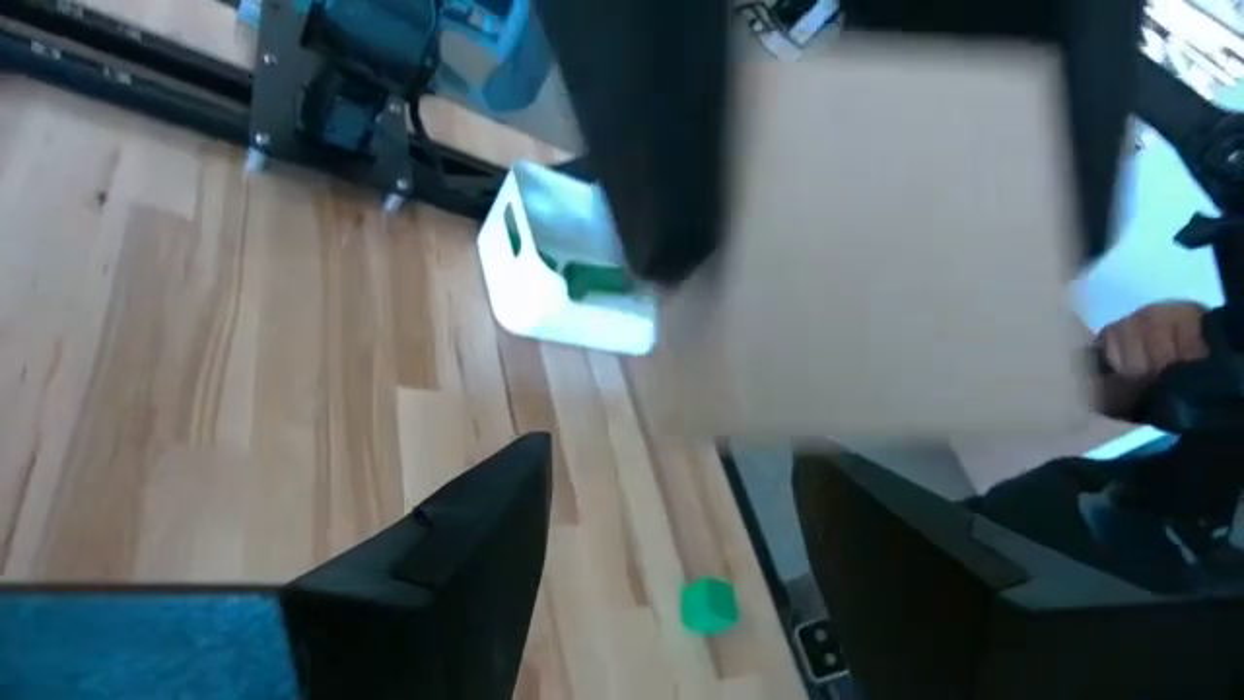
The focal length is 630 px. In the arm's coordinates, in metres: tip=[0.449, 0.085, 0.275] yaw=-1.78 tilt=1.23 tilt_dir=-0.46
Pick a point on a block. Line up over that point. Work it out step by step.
Block: pixel (895, 232)
Spot straight below the gripper: (684, 466)
Offset right in the image: about -0.017 m, ignoring height (the point only appears right of the landing spot because of the viewpoint)
Offset up in the image: about -0.012 m, ignoring height (the point only appears above the landing spot because of the viewpoint)
Image right, in the arm's axes = (cos(yaw), sin(yaw)) = (cos(-1.78), sin(-1.78)) = (-0.208, -0.978)
Image up, in the arm's axes = (-sin(yaw), cos(yaw)) = (0.978, -0.208)
Move = offset right * image right + offset up * image up = -0.017 * (-0.208, -0.978) + (-0.012) * (0.978, -0.208) = (-0.008, 0.019) m
Goal = tip + move = (0.449, 0.085) + (-0.008, 0.019) = (0.441, 0.104) m
Length of the move = sqrt((-0.008)^2 + 0.019^2) = 0.021 m
Lined up before the move (within 0.02 m)? 0.021 >= 0.02, so no
